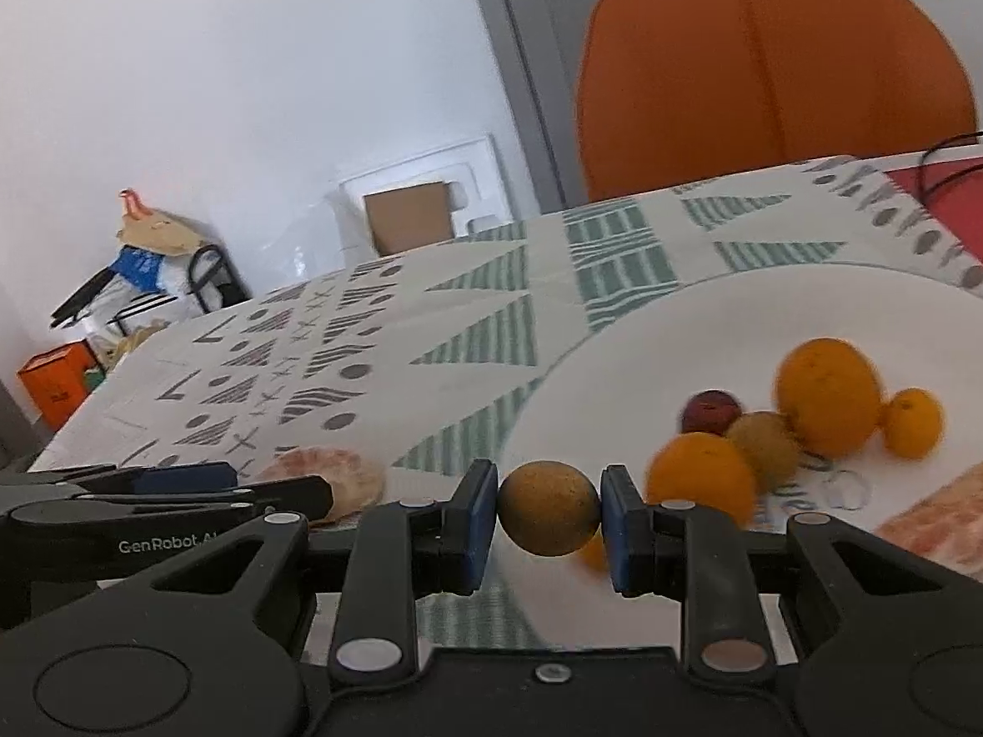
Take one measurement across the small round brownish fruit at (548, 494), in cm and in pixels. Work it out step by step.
Actual size ≈ 1.9 cm
Edge pixels: (548, 461), (548, 556)
Size in the image = 556 − 461 = 95 px
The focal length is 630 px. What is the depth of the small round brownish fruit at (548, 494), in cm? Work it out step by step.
Depth = focal length × actual size ÷ size in the image = 630 × 1.9 ÷ 95 = 12.6 cm
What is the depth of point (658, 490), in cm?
18.9
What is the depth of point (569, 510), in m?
0.119
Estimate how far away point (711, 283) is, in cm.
26.7
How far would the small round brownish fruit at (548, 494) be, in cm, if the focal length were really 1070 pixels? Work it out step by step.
Depth = focal length × actual size ÷ size in the image = 1070 × 1.9 ÷ 95 = 21.4 cm
